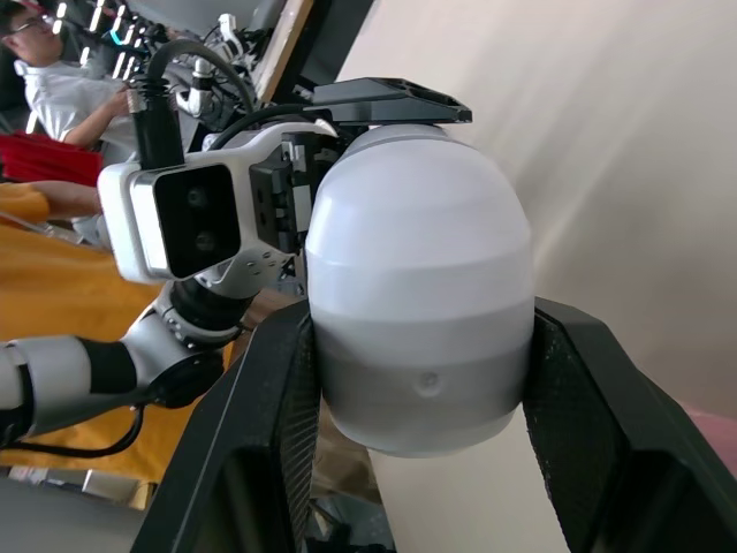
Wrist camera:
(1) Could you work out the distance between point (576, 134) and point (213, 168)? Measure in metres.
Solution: Roughly 0.175 m in a straight line.
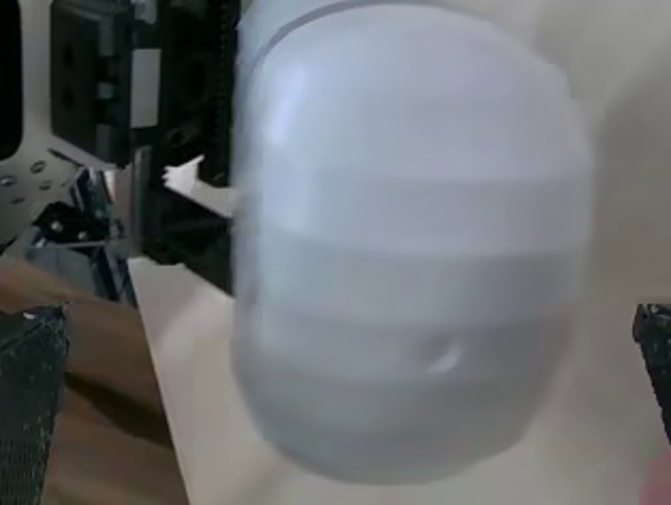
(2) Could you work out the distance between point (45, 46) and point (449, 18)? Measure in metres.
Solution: Roughly 0.128 m in a straight line.
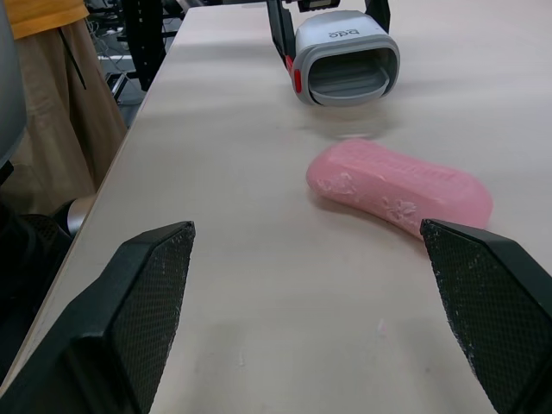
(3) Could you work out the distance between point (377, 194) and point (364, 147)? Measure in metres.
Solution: Roughly 0.033 m in a straight line.
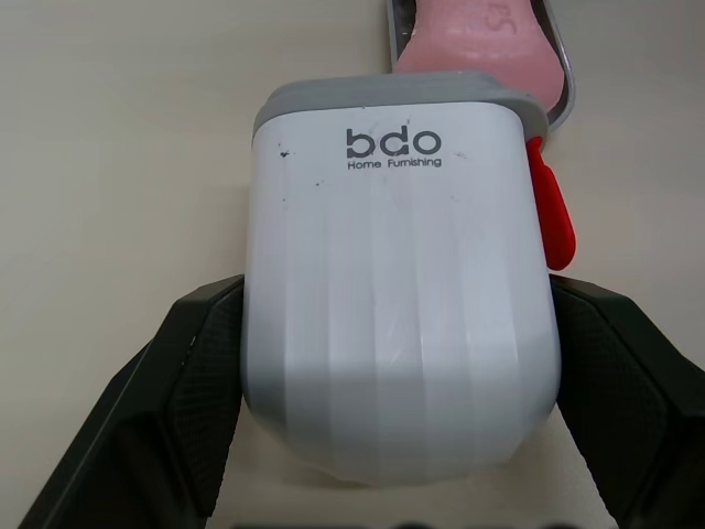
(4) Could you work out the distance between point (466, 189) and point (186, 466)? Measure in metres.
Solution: Roughly 0.066 m in a straight line.
